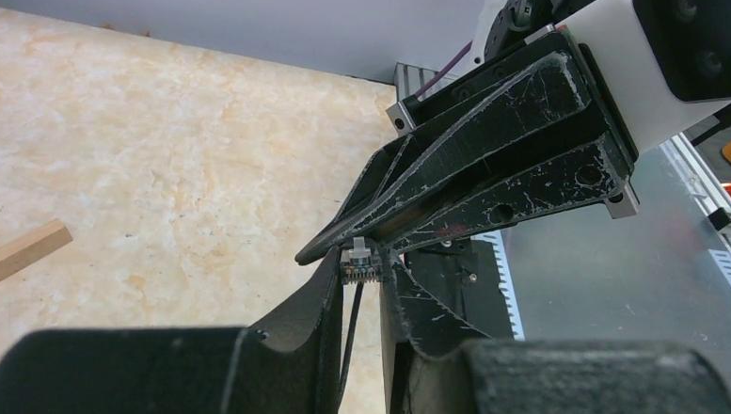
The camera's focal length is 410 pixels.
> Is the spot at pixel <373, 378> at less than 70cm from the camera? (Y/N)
Y
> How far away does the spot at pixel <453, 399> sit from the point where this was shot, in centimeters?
4.1cm
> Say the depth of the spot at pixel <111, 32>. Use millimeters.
639mm
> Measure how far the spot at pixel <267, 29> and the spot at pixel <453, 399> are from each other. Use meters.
0.769m
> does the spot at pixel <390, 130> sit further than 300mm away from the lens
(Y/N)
Y
